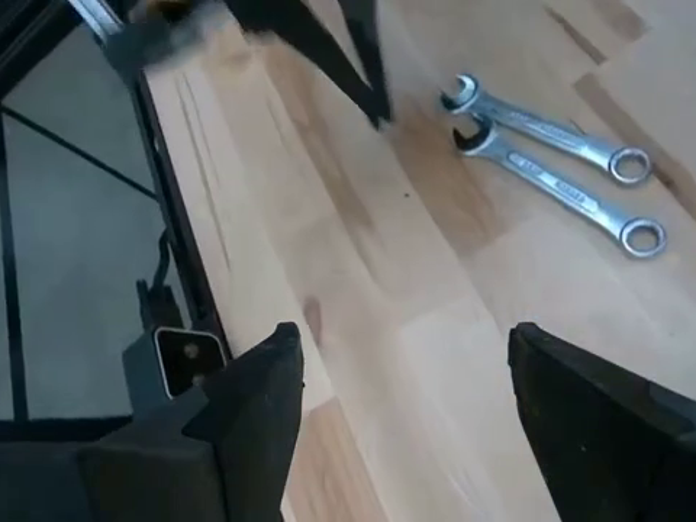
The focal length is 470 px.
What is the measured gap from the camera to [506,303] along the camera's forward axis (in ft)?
0.689

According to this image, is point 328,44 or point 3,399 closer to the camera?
point 328,44

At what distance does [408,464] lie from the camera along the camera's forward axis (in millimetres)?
211

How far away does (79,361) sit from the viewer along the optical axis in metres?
1.521

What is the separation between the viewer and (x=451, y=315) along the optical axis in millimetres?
221

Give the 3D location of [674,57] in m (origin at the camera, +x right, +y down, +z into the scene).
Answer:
(0.147, -0.091, 0.204)

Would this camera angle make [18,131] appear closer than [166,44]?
No

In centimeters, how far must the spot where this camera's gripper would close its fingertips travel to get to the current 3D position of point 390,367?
12.4

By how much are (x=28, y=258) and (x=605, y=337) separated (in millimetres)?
2115

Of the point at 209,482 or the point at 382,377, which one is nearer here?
the point at 209,482

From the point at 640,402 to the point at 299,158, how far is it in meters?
0.253

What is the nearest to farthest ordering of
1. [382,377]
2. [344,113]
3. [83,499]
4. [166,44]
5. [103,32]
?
[83,499], [166,44], [382,377], [344,113], [103,32]

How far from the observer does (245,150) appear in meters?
0.317

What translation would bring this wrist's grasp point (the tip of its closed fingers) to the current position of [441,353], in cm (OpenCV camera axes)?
(3.0, 2.4, 11.0)

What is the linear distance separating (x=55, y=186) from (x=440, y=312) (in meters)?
2.071

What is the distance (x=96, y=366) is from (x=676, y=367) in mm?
1611

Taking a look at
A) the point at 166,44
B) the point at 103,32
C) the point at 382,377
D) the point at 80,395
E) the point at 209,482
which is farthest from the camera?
the point at 80,395

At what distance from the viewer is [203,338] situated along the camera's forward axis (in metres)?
0.260

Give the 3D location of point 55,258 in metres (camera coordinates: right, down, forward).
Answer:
(-1.068, -0.008, 1.741)

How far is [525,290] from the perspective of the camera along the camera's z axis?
0.208 meters

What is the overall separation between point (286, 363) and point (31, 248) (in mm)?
2131

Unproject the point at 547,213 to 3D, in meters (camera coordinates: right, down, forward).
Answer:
(0.092, -0.022, 0.212)

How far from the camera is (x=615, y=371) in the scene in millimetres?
76

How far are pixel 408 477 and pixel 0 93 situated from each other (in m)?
0.577

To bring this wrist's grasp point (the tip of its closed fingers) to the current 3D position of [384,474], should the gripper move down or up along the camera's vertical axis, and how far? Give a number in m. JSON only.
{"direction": "down", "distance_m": 0.080}

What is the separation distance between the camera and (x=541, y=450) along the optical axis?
3.45 inches

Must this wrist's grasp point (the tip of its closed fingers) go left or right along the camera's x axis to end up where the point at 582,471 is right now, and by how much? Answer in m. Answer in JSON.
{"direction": "right", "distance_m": 0.024}
